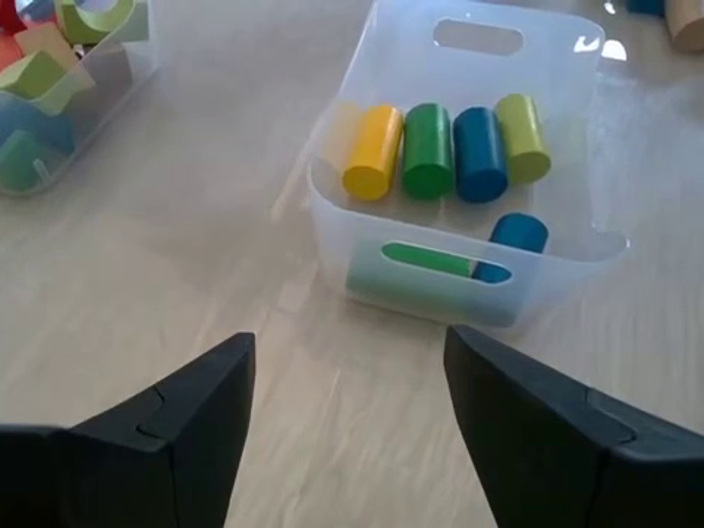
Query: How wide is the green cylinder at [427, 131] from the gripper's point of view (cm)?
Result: Just about 2.9 cm.
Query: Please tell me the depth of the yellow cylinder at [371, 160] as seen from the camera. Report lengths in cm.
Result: Roughly 28.6 cm from the viewpoint.
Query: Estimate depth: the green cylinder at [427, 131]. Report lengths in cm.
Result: Close to 29.8 cm.
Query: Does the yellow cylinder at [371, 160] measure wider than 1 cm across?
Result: yes
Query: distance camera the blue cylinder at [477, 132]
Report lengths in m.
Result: The depth is 0.298 m.
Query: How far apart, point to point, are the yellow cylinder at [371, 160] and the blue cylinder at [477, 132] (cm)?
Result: Straight line: 7.3 cm.
